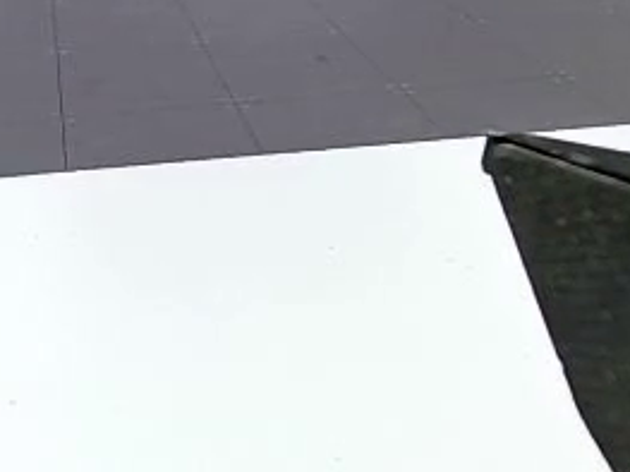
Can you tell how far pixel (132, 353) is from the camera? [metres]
0.284 metres
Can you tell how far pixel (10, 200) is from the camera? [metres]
0.354 metres
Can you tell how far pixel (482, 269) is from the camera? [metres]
0.349 metres
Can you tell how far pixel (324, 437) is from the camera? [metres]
0.265 metres
